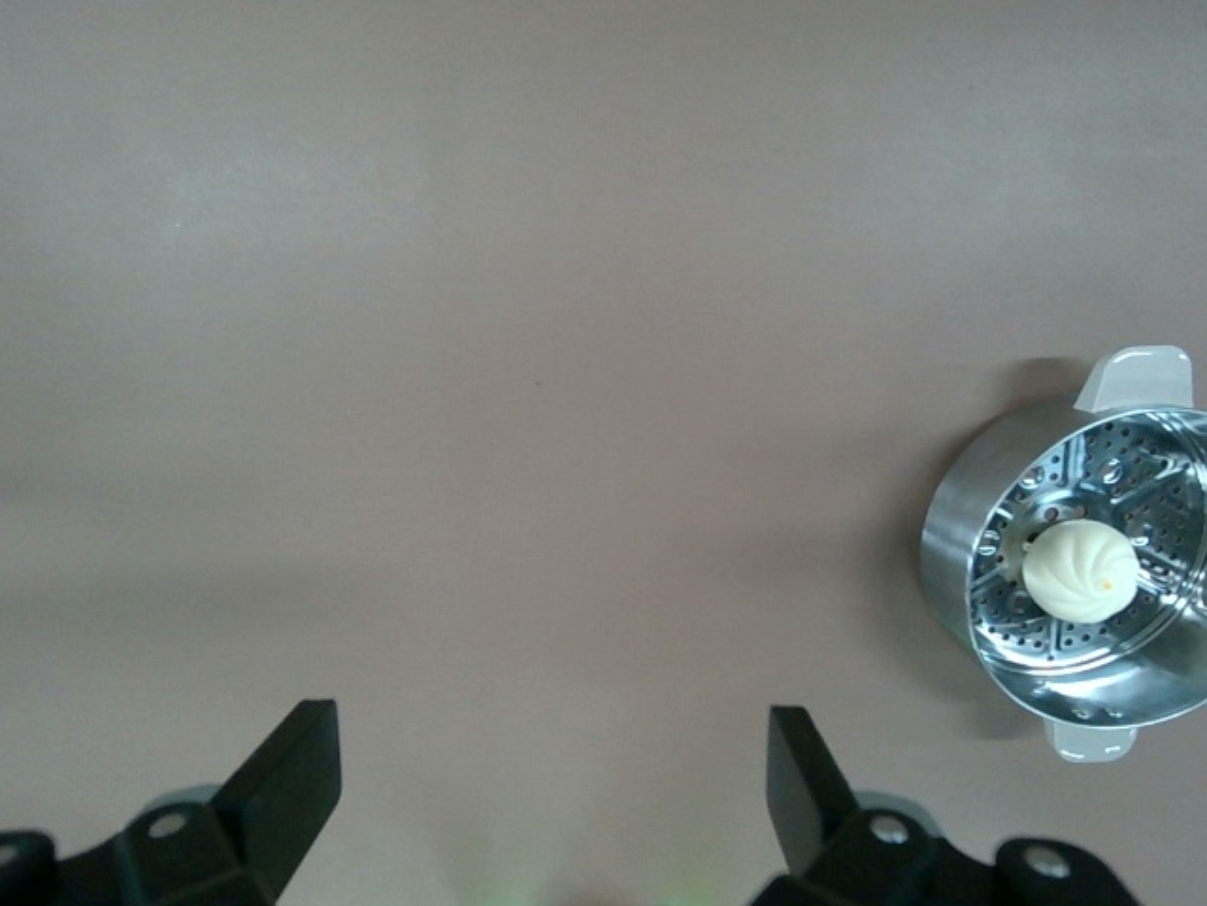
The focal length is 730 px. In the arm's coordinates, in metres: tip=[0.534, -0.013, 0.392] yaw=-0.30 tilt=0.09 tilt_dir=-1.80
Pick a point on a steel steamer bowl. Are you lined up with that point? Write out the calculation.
Steel steamer bowl: pixel (1021, 453)
Spot straight below the gripper: (585, 429)
Gap right in the picture ≈ 0.297 m
Gap up in the picture ≈ -0.010 m
Picture right, in the arm's axes = (cos(yaw), sin(yaw)) = (cos(-0.30), sin(-0.30)) = (0.955, -0.296)
Picture up, in the arm's axes = (-sin(yaw), cos(yaw)) = (0.296, 0.955)
Move = gap right × picture right + gap up × picture up = 0.297 × (0.955, -0.296) + (-0.010) × (0.296, 0.955) = (0.281, -0.097) m
Target = tip + move = (0.534, -0.013) + (0.281, -0.097) = (0.815, -0.110) m
Distance to move = √(0.281² + (-0.097)²) = 0.297 m
Lined up (within 0.02 m)? 0.297 ≥ 0.02, so no
